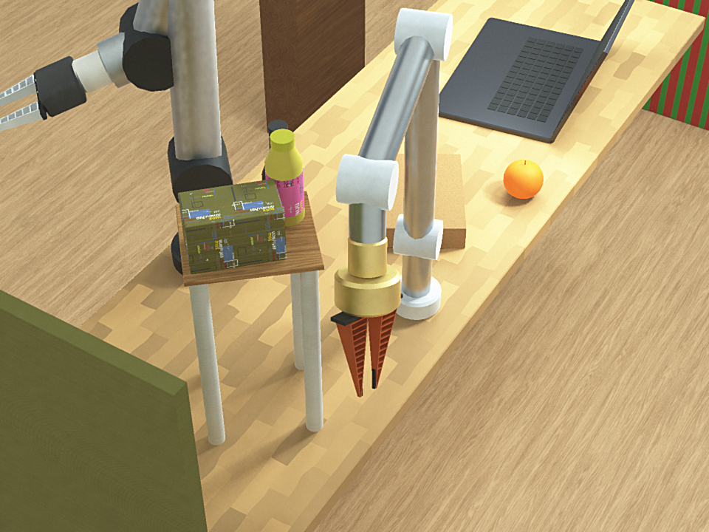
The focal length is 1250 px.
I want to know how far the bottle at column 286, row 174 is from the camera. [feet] 5.1 feet
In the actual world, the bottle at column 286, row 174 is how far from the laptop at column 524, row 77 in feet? 3.2 feet
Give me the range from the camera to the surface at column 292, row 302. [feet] 5.8 feet
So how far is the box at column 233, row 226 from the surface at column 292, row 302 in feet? 0.9 feet
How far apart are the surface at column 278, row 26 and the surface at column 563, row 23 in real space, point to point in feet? 3.5 feet
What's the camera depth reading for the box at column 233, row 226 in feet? 4.9 feet
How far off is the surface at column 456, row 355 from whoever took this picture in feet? 9.9 feet
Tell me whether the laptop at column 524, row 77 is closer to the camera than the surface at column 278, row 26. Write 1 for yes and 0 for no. 1
